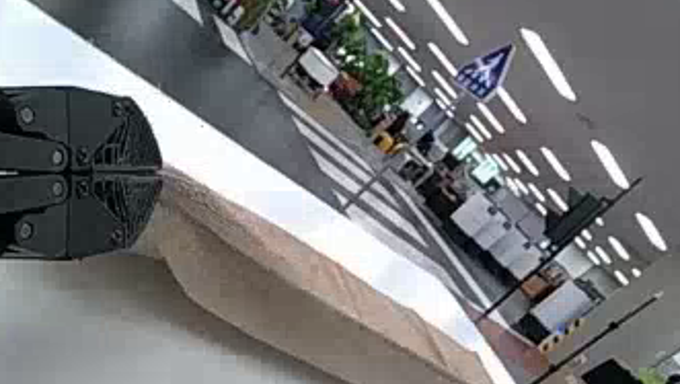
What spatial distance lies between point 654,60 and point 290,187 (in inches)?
159.27

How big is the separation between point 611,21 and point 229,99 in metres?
3.381

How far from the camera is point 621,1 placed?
3.345 meters

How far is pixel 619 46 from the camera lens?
3.835m

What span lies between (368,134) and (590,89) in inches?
152.52

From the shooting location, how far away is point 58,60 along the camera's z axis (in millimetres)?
457

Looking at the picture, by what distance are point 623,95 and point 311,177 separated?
3165mm

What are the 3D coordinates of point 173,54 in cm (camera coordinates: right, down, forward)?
(-156.6, -129.4, 402.4)

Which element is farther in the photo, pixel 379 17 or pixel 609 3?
pixel 379 17

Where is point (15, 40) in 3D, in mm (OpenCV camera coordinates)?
(-331, -155, 421)

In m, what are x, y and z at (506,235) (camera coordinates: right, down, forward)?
(2.803, 0.724, 7.774)

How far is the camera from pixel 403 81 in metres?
7.943

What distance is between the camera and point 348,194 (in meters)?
4.998

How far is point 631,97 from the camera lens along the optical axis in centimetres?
437.8

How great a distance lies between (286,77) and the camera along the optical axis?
7.733 m

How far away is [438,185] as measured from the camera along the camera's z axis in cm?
789.7

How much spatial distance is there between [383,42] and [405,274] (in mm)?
7542

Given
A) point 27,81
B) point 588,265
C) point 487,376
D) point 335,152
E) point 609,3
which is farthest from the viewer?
point 588,265

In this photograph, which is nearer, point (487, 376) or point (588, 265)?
point (487, 376)

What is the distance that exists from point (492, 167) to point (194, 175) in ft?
25.555

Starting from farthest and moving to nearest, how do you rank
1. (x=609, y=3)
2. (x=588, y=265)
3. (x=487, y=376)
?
1. (x=588, y=265)
2. (x=609, y=3)
3. (x=487, y=376)

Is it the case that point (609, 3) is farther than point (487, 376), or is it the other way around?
point (609, 3)

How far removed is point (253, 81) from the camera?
593.4 centimetres
